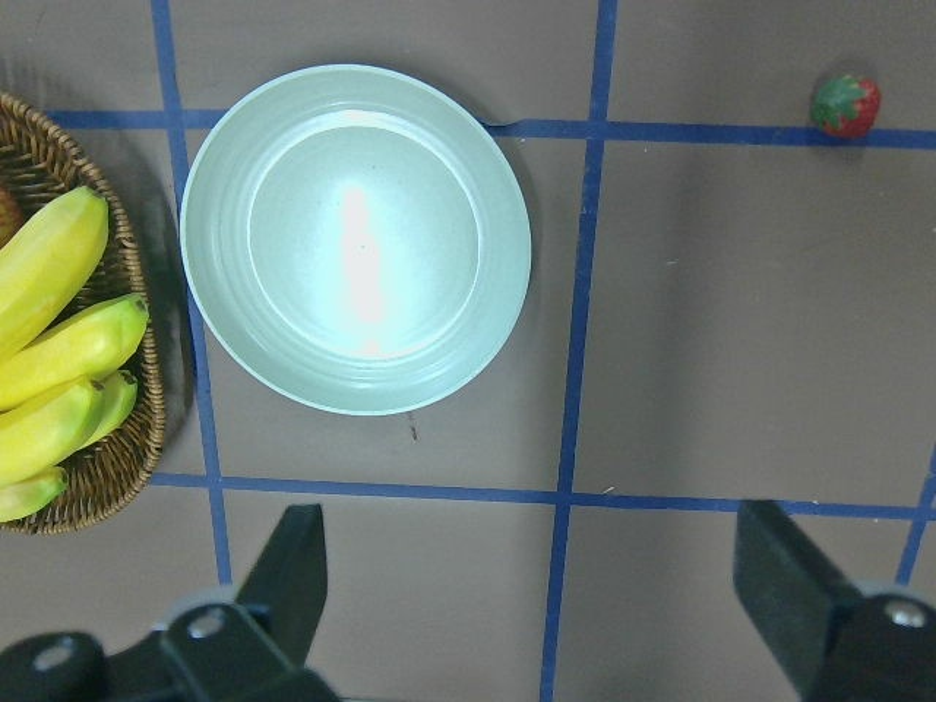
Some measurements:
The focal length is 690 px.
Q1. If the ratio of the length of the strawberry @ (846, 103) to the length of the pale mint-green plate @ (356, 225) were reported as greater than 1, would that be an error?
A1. Yes.

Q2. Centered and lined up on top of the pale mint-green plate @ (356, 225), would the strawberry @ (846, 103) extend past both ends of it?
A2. No.

